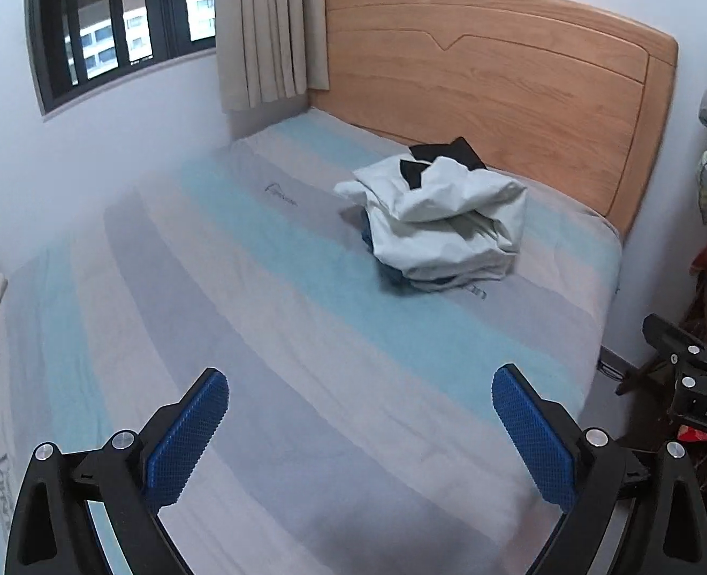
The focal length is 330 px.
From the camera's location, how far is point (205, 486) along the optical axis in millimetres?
337

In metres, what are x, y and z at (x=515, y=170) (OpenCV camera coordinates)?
(0.471, -0.340, 0.839)

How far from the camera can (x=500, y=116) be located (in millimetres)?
775

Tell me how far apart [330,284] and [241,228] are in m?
0.32

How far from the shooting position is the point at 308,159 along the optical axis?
3.398 feet

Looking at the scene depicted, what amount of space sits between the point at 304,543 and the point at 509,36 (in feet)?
3.61

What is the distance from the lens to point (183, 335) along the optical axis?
536mm

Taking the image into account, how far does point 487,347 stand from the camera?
487 mm

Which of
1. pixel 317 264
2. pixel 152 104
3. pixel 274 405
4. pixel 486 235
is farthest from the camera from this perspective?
pixel 152 104

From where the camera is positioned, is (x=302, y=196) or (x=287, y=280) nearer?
(x=287, y=280)

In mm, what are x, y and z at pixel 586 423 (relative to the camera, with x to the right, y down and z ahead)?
(793, 467, 852)

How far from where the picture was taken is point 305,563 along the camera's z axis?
27.5 centimetres

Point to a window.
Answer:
[121,0]

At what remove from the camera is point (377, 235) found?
0.53m

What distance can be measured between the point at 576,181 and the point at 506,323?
53.0 centimetres

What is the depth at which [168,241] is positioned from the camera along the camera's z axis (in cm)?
75.6

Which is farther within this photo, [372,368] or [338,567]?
[372,368]

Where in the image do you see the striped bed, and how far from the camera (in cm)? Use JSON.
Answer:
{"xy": [255, 338], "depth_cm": 53.2}

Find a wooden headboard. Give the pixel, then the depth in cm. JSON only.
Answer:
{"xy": [496, 86], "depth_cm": 72.9}

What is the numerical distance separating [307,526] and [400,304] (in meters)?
0.38
